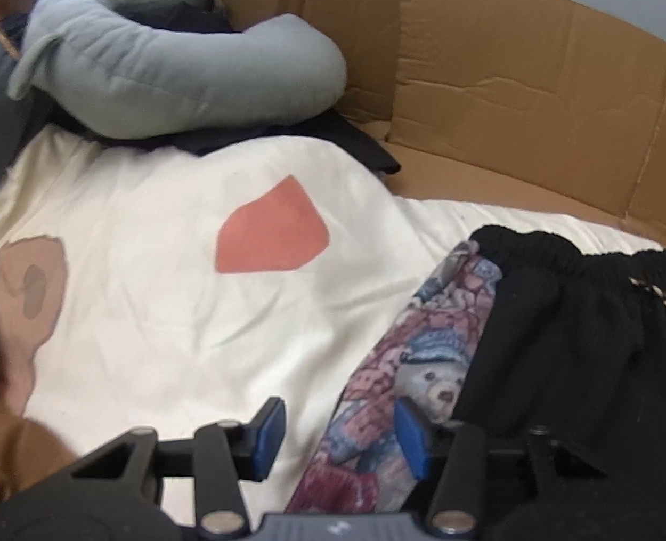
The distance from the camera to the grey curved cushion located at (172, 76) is 0.224 m.
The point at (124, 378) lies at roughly 0.179 m from the camera.
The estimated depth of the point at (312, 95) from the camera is 0.299 m.
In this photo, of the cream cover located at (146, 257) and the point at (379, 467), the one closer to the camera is the point at (379, 467).
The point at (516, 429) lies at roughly 0.164 m from the camera.
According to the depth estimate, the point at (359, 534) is 0.053 m from the camera.
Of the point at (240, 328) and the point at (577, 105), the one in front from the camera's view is the point at (240, 328).
